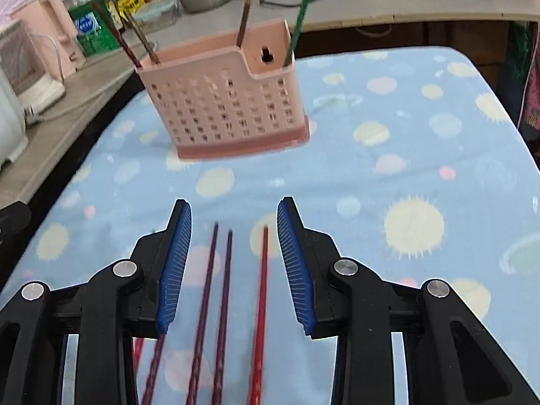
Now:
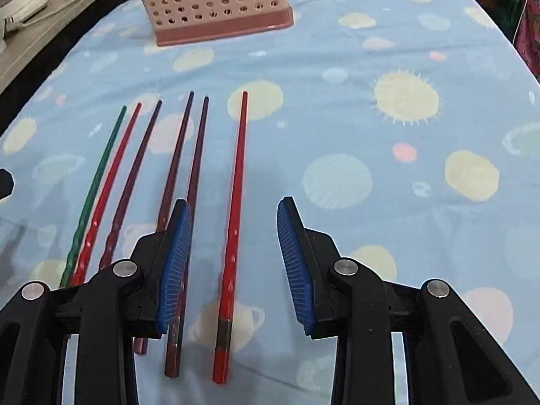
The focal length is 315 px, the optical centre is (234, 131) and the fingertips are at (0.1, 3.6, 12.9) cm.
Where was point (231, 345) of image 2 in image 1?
out of view
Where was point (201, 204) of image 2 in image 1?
[230, 336]
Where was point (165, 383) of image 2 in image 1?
out of view
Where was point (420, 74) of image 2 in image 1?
[428, 198]
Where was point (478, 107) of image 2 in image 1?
[480, 228]
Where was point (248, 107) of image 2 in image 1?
[269, 243]
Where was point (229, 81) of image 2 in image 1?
[250, 212]
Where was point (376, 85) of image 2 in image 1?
[386, 216]
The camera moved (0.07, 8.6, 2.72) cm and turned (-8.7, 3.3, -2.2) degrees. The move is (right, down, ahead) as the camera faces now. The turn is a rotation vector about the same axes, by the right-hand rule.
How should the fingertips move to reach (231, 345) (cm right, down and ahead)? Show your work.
Match in image 1: out of view, so can't triangulate
Depth by eye ≈ 14.9 cm
Right of the camera ≈ -0.2 cm
Down from the camera ≈ 12.2 cm
Offset = (right, down, depth) − fingertips = (-0.2, 12.2, 14.9) − (0.1, 3.6, 12.9) = (-0.3, 8.6, 2.0) cm
Would closing now pinch that exact spot? no
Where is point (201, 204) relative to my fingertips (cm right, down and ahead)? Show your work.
Match in image 1: (230, 336)
Lens distortion: too large to triangulate
Depth by eye ≈ 22.2 cm
Right of the camera = (x − centre x) × depth ÷ focal length = (201 − 234) × 22.2 ÷ 315 = -2.3 cm
Down from the camera = (y − centre y) × depth ÷ focal length = (204 − 131) × 22.2 ÷ 315 = 5.1 cm
Offset = (right, down, depth) − fingertips = (-2.3, 5.1, 22.2) − (0.1, 3.6, 12.9) = (-2.4, 1.5, 9.3) cm
Would closing now pinch that exact spot? no
